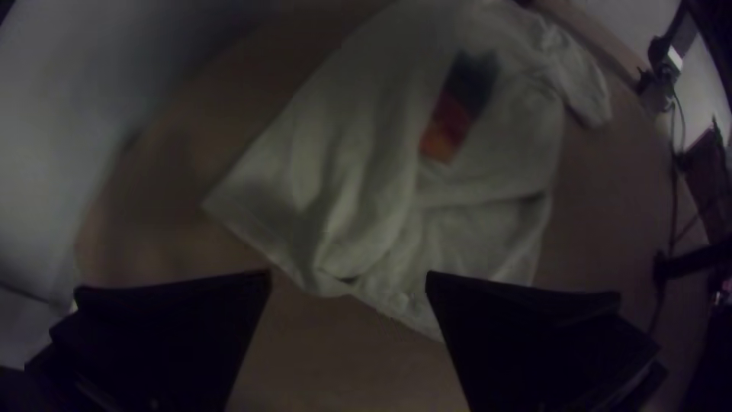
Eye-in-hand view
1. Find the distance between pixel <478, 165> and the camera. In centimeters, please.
Roughly 22.5 centimeters.
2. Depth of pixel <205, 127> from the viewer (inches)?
The camera is 11.8 inches from pixel <205, 127>.
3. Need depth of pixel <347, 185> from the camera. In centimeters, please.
It's about 24.0 centimeters away.
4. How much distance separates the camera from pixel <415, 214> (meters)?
About 0.221 meters.
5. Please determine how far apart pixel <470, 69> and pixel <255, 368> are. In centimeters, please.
It's about 39.9 centimeters.
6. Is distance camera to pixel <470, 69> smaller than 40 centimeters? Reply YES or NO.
YES
